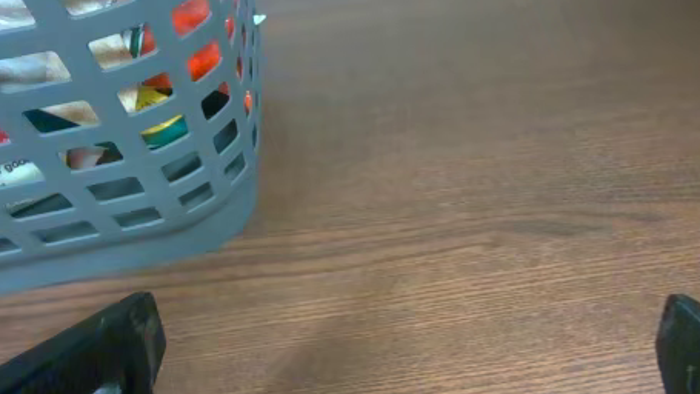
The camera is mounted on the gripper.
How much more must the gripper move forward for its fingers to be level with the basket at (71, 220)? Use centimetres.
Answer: 13.1
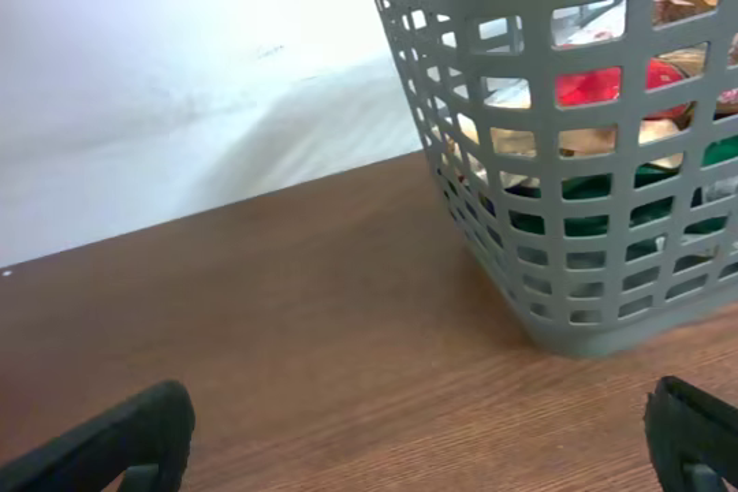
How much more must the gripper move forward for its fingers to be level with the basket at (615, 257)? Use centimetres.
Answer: 13.5
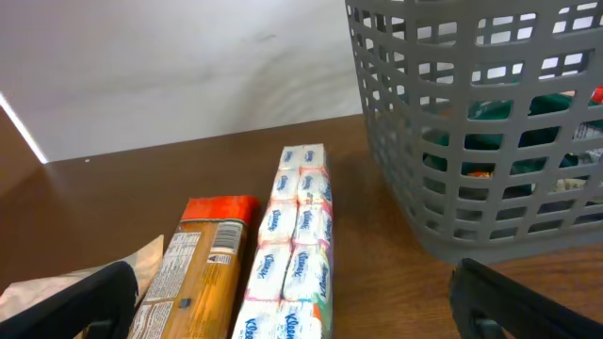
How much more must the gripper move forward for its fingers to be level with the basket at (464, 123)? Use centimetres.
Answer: 10.7
